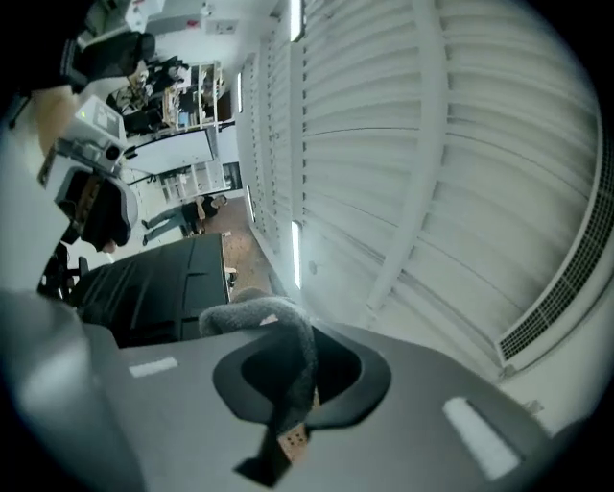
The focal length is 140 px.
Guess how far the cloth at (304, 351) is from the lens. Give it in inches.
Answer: 3.5
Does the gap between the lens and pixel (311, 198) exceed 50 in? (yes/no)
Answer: yes
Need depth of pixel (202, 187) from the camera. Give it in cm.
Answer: 361.3
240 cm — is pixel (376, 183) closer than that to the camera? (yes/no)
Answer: yes
